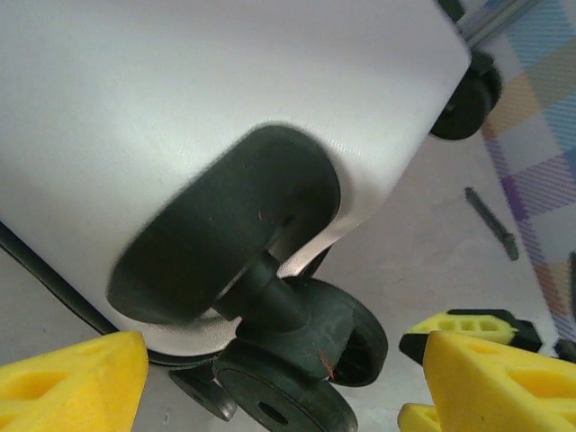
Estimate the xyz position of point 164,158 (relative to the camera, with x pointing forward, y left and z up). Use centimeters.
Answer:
(9.6, 3.2, 1.6)

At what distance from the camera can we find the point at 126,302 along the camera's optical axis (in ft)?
0.36

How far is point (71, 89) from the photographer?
0.307 ft

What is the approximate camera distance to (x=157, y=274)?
9.9cm

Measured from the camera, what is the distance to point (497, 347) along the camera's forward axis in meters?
0.08

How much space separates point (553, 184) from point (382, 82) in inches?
25.04

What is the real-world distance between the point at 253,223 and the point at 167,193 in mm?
25

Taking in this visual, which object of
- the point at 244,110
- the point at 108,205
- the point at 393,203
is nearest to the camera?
the point at 108,205

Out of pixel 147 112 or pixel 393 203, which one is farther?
pixel 393 203

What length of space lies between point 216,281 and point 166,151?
3.9cm

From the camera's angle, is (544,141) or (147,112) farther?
(544,141)

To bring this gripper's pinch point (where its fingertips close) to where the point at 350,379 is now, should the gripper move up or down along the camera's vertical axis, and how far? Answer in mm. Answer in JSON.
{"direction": "down", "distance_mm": 33}

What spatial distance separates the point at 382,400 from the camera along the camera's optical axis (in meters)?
0.36

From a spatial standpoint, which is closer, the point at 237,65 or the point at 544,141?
the point at 237,65

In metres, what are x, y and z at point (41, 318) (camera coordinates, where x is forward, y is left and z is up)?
(0.251, 0.173, -0.073)

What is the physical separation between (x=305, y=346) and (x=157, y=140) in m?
0.08

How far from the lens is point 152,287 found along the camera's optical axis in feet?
0.33

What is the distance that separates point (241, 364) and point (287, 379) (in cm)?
1.7

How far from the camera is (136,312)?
11.2 centimetres

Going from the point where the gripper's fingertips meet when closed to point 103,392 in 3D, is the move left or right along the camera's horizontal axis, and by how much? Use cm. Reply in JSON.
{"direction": "left", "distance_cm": 3.8}

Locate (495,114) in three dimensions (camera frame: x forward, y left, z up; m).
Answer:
(0.705, -0.428, 0.206)

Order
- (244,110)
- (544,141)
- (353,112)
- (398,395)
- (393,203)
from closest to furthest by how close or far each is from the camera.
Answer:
(244,110)
(353,112)
(398,395)
(393,203)
(544,141)

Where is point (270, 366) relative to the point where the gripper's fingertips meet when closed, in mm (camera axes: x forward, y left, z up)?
(20, 5, -13)

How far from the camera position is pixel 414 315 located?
41.9 cm

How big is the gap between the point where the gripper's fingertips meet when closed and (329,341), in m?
0.03

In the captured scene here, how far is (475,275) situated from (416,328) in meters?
0.34

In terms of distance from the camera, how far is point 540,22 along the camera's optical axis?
63.5cm
